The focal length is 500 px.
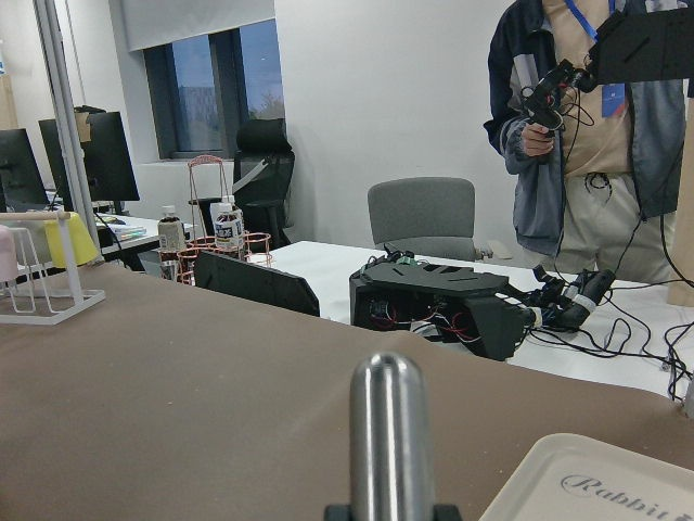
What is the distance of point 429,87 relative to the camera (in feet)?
8.092

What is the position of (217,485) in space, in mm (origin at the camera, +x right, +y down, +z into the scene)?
(-112, 194, 428)

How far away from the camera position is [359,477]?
0.114 m

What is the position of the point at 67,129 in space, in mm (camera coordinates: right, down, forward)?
(-592, -272, 1056)

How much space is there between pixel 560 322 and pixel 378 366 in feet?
2.817

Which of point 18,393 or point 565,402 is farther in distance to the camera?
point 18,393

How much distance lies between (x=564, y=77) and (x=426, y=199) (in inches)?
39.15

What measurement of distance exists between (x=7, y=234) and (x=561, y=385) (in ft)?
2.783

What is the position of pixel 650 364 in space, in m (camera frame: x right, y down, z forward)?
(0.476, 0.166, 0.789)

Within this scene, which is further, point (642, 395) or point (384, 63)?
point (384, 63)

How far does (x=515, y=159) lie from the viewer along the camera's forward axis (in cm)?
139.2

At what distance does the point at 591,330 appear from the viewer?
0.914 m

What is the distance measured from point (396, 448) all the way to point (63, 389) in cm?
62.3

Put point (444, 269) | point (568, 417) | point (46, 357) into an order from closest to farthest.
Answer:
point (568, 417) → point (46, 357) → point (444, 269)

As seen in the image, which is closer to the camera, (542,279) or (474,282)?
(474,282)

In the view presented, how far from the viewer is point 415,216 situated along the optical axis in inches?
80.60

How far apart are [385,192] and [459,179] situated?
302 mm

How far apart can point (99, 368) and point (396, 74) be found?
2256mm

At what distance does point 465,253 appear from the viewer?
79.00 inches

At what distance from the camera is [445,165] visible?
2.525 metres

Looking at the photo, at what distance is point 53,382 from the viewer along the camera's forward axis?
62.6 cm

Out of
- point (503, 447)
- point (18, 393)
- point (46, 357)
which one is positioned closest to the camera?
point (503, 447)

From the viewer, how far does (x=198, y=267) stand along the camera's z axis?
1.051 meters
